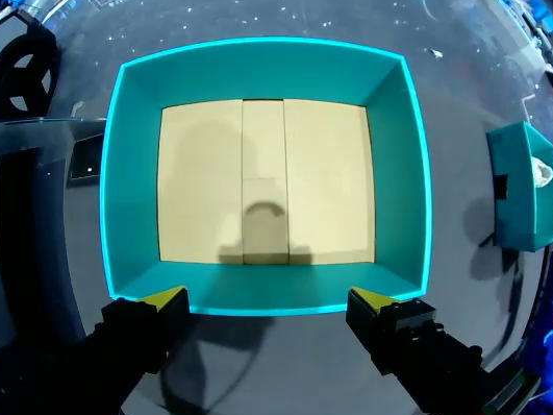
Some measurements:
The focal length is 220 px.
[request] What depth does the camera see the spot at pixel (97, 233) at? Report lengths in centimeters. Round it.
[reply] Estimated at 33 cm.
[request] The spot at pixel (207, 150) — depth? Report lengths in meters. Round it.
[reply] Approximately 0.33 m.
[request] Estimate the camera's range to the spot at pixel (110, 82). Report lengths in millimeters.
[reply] About 324 mm.
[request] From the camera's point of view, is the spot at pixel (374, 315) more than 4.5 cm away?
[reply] Yes
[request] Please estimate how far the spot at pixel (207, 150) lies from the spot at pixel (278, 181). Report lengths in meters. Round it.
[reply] Roughly 0.12 m in a straight line.
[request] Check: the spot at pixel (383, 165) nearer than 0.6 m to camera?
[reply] Yes
